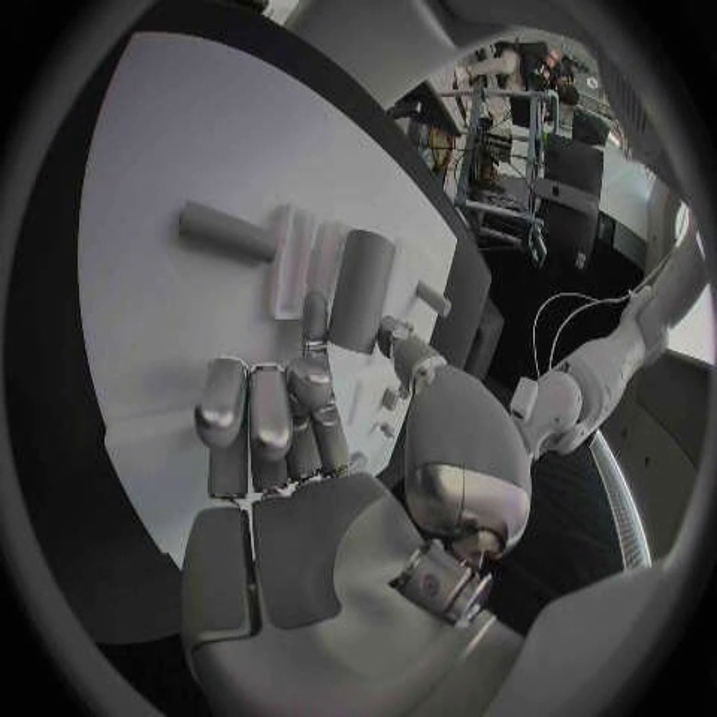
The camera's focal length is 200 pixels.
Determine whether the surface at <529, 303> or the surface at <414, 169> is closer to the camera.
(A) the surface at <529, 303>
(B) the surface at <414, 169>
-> (B) the surface at <414, 169>
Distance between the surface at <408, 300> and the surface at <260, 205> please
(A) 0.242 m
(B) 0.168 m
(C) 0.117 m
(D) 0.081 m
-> (B) 0.168 m
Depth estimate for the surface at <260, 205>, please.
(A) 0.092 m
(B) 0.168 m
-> (A) 0.092 m
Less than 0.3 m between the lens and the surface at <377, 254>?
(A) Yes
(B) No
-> (A) Yes
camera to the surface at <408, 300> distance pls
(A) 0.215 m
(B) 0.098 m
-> (A) 0.215 m
